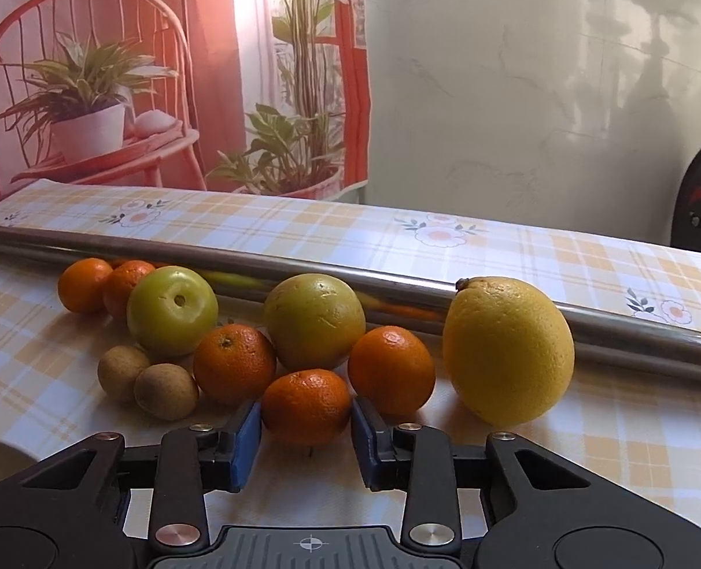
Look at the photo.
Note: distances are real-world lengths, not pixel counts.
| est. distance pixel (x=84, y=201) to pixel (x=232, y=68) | 50.6 cm. |
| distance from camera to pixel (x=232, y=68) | 78.0 cm. |
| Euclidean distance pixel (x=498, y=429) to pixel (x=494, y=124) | 117.8 cm. |
